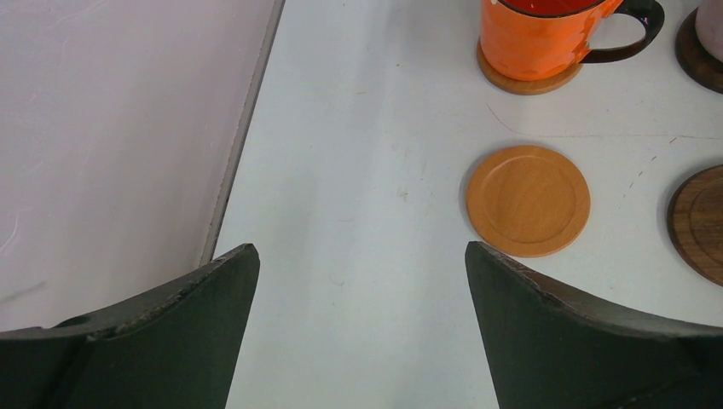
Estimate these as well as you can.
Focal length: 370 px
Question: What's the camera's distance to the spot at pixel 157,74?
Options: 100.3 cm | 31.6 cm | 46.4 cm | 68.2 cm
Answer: 31.6 cm

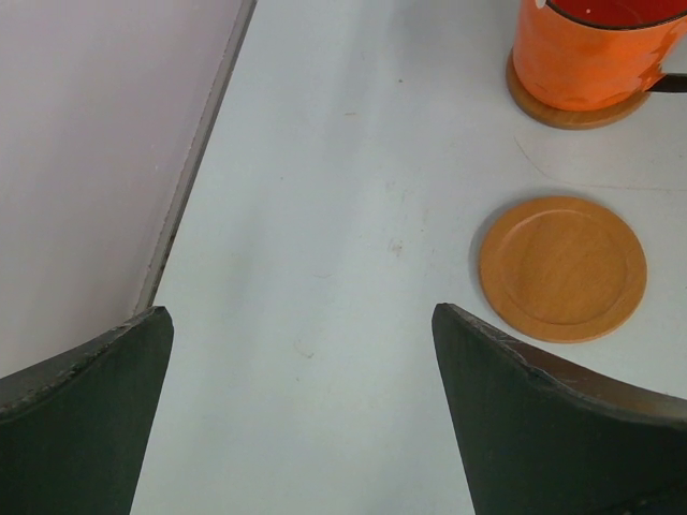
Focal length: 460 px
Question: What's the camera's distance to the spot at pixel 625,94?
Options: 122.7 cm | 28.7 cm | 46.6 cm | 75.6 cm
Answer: 28.7 cm

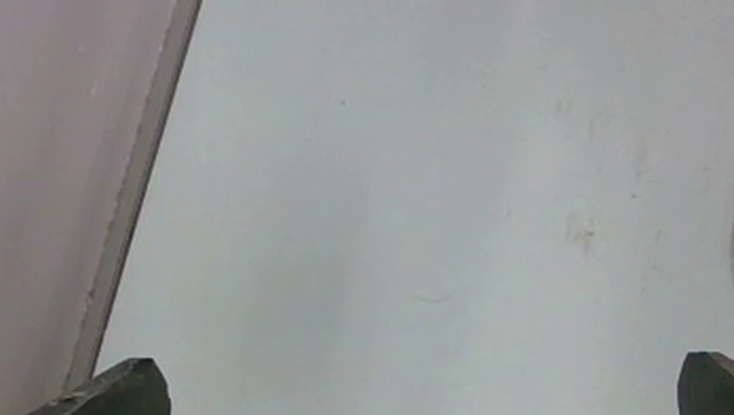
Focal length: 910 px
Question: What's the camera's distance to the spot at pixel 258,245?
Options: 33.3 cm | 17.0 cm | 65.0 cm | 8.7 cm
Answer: 33.3 cm

